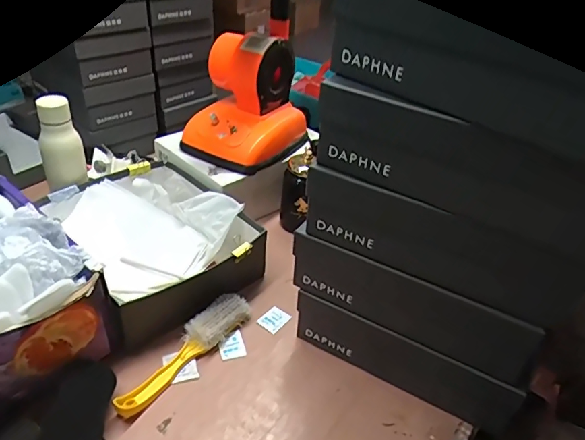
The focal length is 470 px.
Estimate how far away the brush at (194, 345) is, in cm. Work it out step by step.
Edge pixels: (115, 409), (244, 298)
True size across the view ≈ 23.4 cm
Size in pixels = √((244 - 115)² + (409 - 298)²) = 170 px
Depth = focal length · true size / size in pixels = 470 · 23.4 / 170 = 64.7 cm
